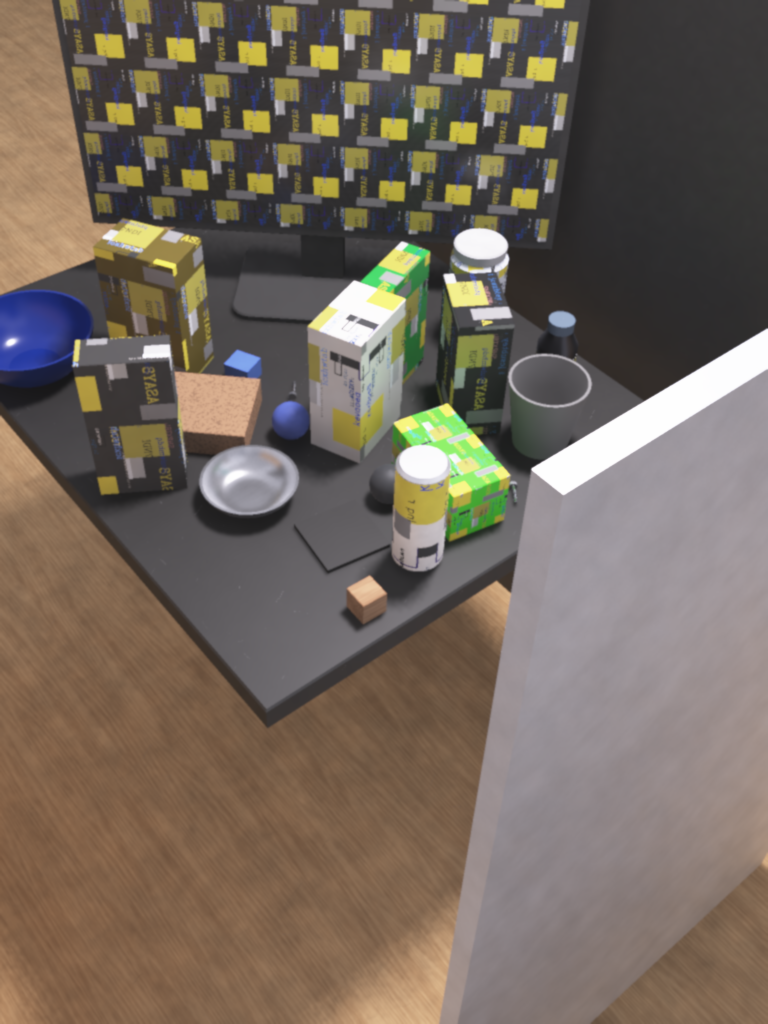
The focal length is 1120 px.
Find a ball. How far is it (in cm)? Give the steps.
Position in the image: (383, 483)
Edge pixels: (381, 501), (382, 465)
Span in pixels = sqrt((382 - 381)**2 + (501 - 465)**2) = 36 px
True span ~ 3.8 cm
Distance from the camera = focal length * true span / span in pixels = 1120 * 3.8 / 36 = 118.2 cm
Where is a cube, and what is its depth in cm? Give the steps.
Position in the image: (366, 599)
Edge pixels: (357, 583), (376, 616)
Span in pixels = sqrt((376 - 357)**2 + (616 - 583)**2) = 38 px
True span ~ 3.7 cm
Distance from the camera = focal length * true span / span in pixels = 1120 * 3.7 / 38 = 109.1 cm
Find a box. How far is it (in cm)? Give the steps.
Position in the image: (132, 413)
Edge pixels: (85, 420), (179, 407)
Span in pixels = sqrt((179 - 85)**2 + (420 - 407)**2) = 95 px
True span ~ 9.6 cm
Distance from the camera = focal length * true span / span in pixels = 1120 * 9.6 / 95 = 113.2 cm
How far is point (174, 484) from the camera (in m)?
1.218
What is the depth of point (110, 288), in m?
1.276
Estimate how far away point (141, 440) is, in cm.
116.6
